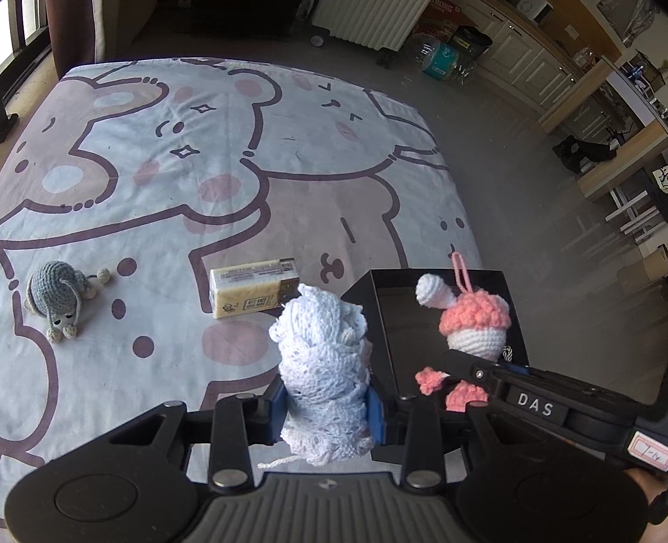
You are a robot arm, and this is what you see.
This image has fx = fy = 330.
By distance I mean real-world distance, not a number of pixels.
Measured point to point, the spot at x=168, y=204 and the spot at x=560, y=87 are 2521 mm apart.
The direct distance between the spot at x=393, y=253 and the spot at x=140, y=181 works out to 320 mm.
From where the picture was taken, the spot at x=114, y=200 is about 303 mm away.
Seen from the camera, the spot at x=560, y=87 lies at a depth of 1616 mm.
